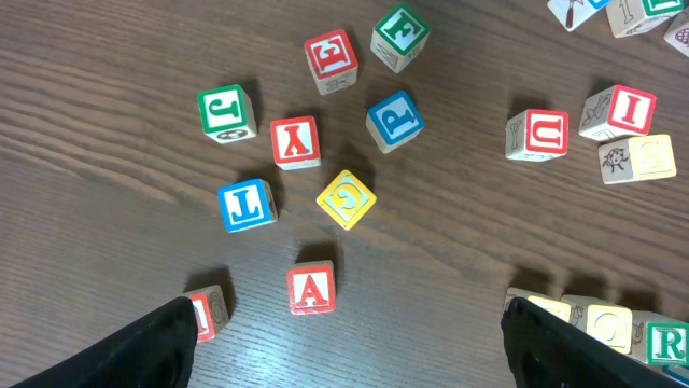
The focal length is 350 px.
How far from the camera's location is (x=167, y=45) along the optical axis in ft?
0.886

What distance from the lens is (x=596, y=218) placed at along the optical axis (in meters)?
0.266

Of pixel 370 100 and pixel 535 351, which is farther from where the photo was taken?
pixel 370 100

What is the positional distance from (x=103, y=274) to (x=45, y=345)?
65 mm

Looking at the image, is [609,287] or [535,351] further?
[609,287]

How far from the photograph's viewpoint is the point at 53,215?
26.0 centimetres

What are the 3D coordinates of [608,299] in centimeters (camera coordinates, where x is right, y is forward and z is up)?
(19.8, 26.2, -7.9)

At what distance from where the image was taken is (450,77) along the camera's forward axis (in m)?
0.272

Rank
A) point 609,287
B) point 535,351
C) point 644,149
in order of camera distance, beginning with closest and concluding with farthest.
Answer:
1. point 535,351
2. point 644,149
3. point 609,287

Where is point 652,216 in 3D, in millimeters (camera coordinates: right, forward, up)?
(236, 267, -16)

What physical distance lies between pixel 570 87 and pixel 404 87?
0.430ft

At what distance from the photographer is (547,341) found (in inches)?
2.87

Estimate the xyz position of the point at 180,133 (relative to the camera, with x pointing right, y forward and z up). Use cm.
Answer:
(-12.7, 26.5, 4.7)

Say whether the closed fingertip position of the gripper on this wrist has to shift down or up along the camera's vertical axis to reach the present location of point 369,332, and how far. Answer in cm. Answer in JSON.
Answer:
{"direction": "down", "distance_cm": 6.8}

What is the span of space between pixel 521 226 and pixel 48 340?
0.361 m

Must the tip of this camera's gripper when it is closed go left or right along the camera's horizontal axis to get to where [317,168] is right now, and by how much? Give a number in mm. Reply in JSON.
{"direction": "left", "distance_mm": 22}

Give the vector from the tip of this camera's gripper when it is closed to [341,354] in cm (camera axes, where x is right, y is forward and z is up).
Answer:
(-0.3, 16.1, -8.3)

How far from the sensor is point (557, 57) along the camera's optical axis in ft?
0.899

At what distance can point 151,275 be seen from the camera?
258mm

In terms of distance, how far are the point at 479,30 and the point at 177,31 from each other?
23.8 cm

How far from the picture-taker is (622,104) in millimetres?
241

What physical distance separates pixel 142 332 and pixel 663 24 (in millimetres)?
395

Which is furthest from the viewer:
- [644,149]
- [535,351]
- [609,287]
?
[609,287]

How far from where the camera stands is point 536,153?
0.785ft

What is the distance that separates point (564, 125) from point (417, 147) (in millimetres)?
101

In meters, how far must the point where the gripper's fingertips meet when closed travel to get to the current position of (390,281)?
0.171
